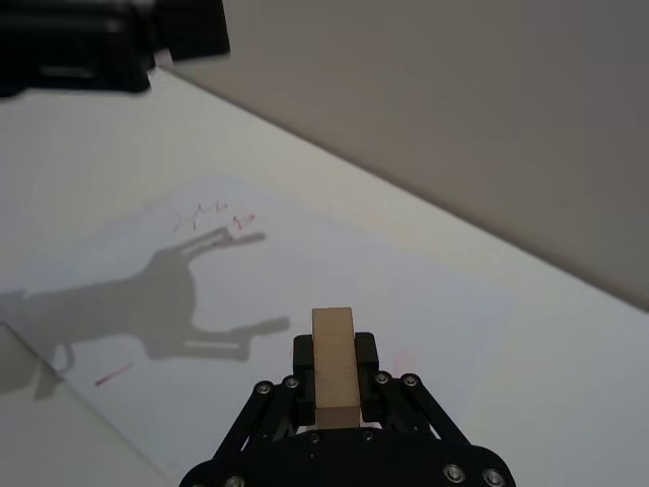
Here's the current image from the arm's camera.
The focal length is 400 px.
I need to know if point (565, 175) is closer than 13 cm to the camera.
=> No.
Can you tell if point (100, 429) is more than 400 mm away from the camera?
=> No.
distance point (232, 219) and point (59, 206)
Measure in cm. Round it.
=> Just about 15 cm.
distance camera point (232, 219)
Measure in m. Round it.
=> It's 0.32 m away.
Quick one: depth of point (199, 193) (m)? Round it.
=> The depth is 0.34 m.
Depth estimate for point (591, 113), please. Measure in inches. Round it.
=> It's about 9 in away.
